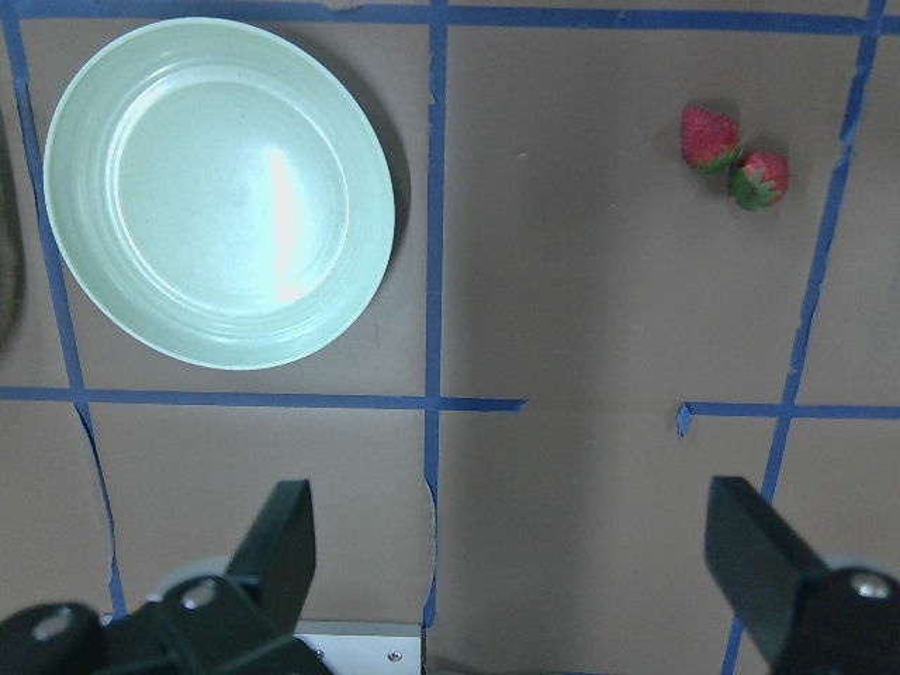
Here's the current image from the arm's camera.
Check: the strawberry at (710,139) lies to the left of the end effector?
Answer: no
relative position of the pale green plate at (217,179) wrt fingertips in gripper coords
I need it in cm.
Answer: 16.1 cm to the left, 8.1 cm up, 24.6 cm forward
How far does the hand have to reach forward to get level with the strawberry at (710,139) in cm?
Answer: 22.7 cm
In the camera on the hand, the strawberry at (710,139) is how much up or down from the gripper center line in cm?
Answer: 10.2 cm up
